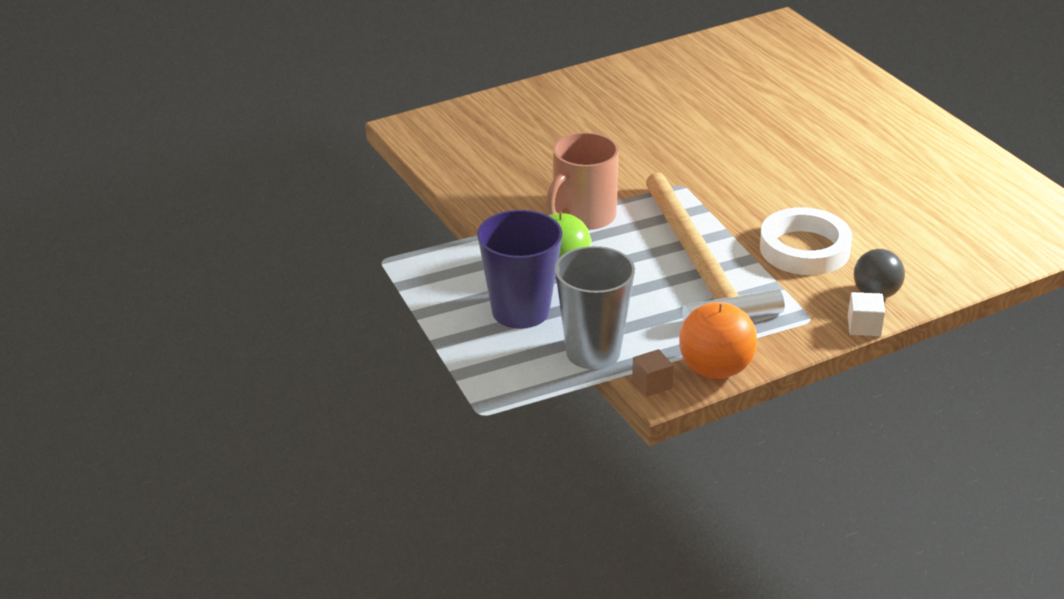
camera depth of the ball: 1.82 m
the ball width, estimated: 0.06 m
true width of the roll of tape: 0.10 m
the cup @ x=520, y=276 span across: 0.08 m
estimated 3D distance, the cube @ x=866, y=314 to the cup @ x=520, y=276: 0.38 m
